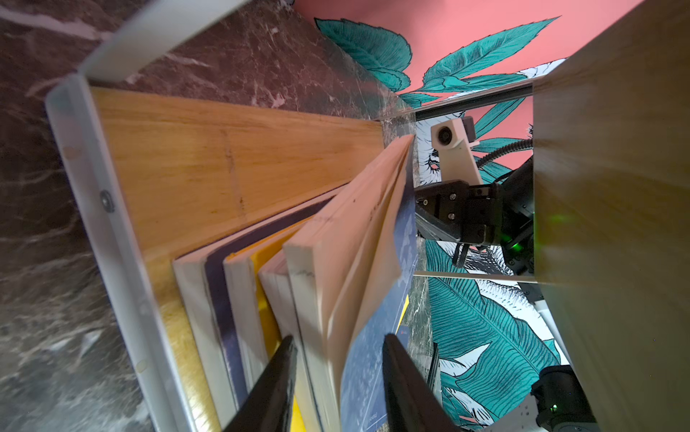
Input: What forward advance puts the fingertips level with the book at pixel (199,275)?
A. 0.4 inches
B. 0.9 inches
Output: A
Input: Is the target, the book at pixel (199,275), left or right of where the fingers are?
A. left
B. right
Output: A
